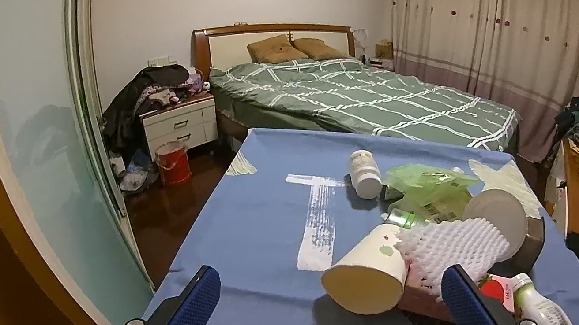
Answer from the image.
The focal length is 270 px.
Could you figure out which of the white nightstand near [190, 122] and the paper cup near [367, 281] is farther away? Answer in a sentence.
Between the white nightstand near [190, 122] and the paper cup near [367, 281], the more distant from the lens is the white nightstand.

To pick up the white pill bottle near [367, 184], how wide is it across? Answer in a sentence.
The real width of the white pill bottle near [367, 184] is roughly 5 cm.

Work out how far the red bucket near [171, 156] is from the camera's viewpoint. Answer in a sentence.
From the viewpoint of this photo, the red bucket near [171, 156] is 161 cm away.

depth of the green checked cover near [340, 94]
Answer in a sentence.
Seen from the camera, the green checked cover near [340, 94] lies at a depth of 162 cm.

